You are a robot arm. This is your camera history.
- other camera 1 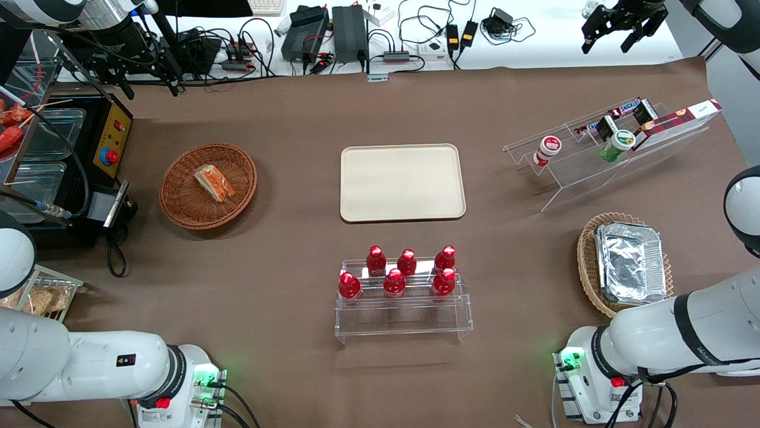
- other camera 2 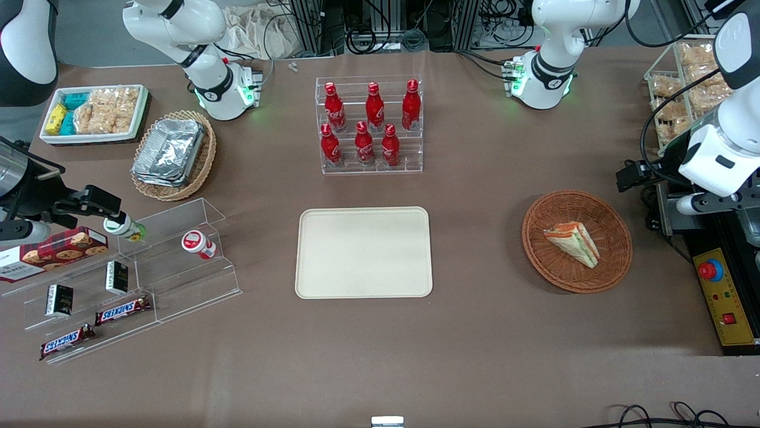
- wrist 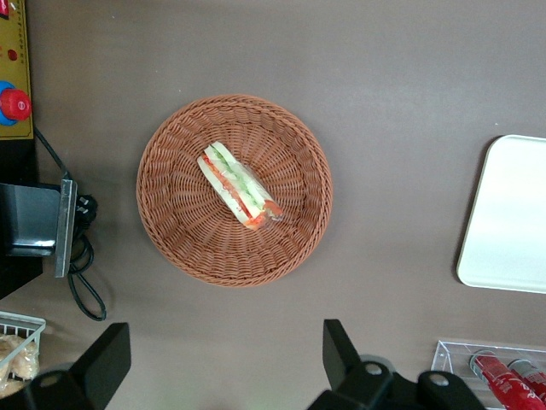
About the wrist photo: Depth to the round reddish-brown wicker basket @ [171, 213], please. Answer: Approx. 54.0 centimetres
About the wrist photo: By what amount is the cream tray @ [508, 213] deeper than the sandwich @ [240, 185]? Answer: Approx. 12.0 centimetres
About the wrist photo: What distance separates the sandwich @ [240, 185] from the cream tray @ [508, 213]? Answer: Approx. 46.3 centimetres
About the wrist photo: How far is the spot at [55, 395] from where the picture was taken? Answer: Approx. 9.3 centimetres
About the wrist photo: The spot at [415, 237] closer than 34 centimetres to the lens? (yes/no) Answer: No
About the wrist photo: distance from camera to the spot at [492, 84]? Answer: Approx. 51.6 centimetres
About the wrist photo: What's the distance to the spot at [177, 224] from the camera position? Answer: Approx. 54.6 centimetres
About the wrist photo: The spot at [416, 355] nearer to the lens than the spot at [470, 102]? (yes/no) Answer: No
